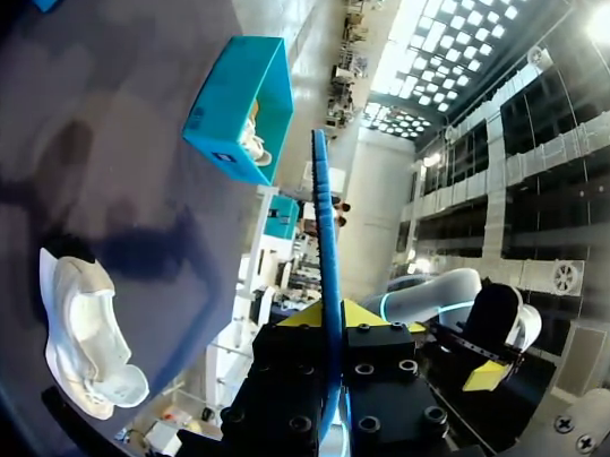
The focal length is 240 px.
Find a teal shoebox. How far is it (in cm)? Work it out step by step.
Pixel: (283, 217)
Edge pixels: (278, 236), (286, 197)
Span in the image = sqrt((286 - 278)^2 + (236 - 197)^2) = 40 px
Physical span ≈ 27.6 cm
Depth = focal length * physical span / span in the image = 240 * 27.6 / 40 = 165.6 cm
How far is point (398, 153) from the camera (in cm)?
837.2
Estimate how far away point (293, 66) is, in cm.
372.1
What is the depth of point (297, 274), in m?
6.189
